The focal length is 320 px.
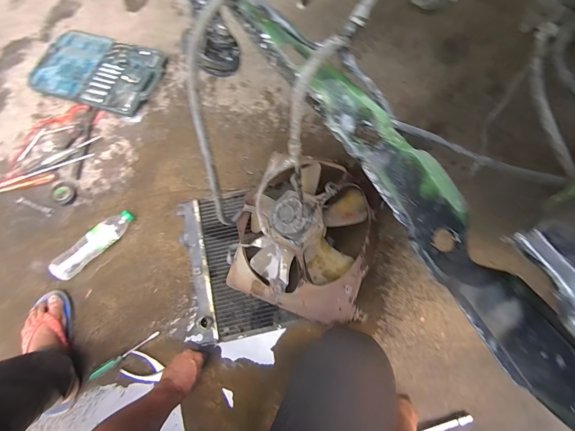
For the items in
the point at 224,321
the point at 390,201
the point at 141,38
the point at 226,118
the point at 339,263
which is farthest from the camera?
the point at 141,38

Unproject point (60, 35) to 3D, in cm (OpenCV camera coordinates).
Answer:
(-71.8, -57.0, 101.4)

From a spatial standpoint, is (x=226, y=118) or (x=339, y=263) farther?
(x=226, y=118)

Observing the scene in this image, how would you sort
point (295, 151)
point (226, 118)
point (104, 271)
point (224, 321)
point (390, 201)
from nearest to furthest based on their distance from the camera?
point (390, 201) < point (295, 151) < point (224, 321) < point (104, 271) < point (226, 118)

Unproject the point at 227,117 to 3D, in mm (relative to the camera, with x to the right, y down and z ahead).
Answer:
(-172, -283, 924)

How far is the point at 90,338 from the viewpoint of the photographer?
30.04 inches

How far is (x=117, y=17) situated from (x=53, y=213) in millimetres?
680

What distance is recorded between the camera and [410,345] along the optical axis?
0.740 m

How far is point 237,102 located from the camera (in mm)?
944

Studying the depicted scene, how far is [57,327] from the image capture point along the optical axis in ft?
2.416

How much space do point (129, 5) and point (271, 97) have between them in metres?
0.601

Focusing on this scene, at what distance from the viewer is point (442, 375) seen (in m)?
0.719

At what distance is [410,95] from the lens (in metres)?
0.909

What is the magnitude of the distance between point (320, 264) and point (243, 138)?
0.466m

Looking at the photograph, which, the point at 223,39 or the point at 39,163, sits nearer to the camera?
the point at 223,39

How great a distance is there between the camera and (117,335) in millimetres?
764

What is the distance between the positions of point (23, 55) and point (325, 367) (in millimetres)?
1270

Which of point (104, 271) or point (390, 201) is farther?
point (104, 271)

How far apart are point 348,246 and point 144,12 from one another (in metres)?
0.999

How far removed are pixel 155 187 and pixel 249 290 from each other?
411mm

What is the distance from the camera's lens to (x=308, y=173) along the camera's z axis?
2.190 feet

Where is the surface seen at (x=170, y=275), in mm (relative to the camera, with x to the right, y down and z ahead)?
(-294, 150, 804)

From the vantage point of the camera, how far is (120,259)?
82.6 cm
